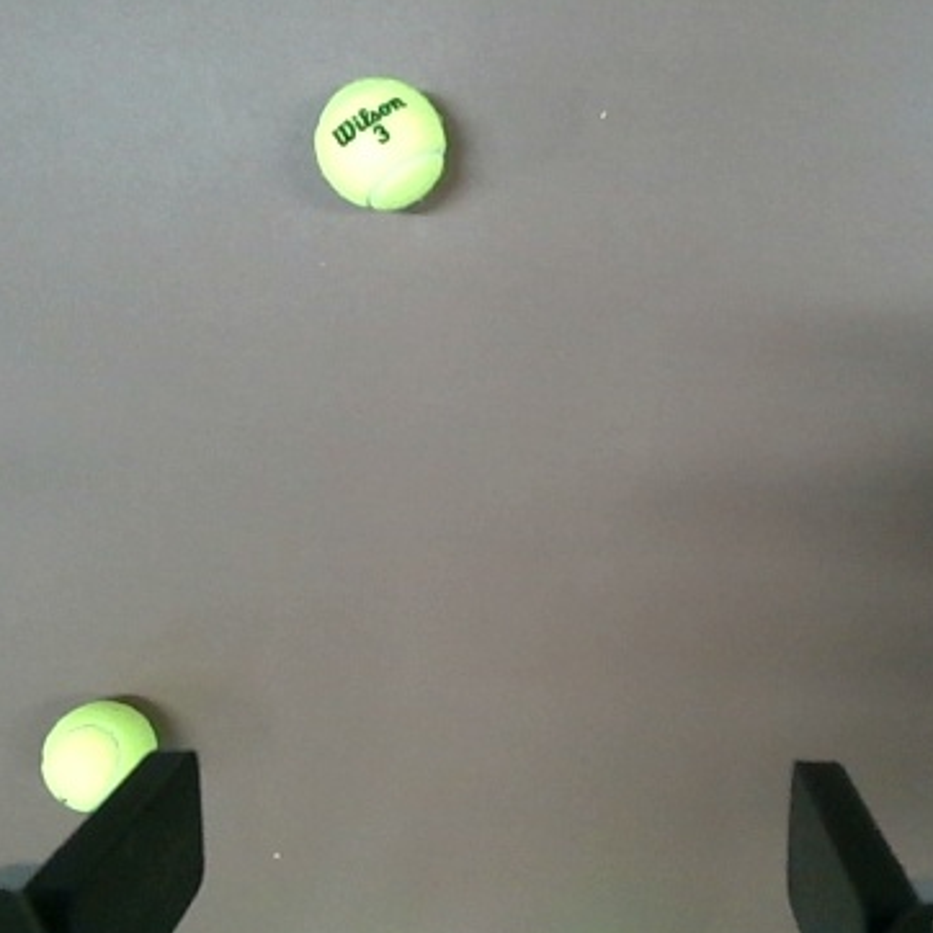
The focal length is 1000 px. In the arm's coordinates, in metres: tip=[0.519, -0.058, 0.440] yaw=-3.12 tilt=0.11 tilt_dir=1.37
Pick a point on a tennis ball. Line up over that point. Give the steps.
Tennis ball: pixel (382, 143)
Spot straight below the gripper: (560, 393)
Error right in the picture ≈ -0.087 m
Error up in the picture ≈ 0.143 m
Picture right, in the arm's axes = (cos(yaw), sin(yaw)) = (cos(-3.12), sin(-3.12)) = (-1.000, -0.022)
Picture up, in the arm's axes = (-sin(yaw), cos(yaw)) = (0.022, -1.000)
Move = error right × picture right + error up × picture up = -0.087 × (-1.000, -0.022) + 0.143 × (0.022, -1.000) = (0.090, -0.141) m
Target = tip + move = (0.519, -0.058) + (0.090, -0.141) = (0.609, -0.199) m
Distance to move = √(0.090² + (-0.141)²) = 0.167 m
Already lined up (within 0.02 m)? 0.167 ≥ 0.02, so no
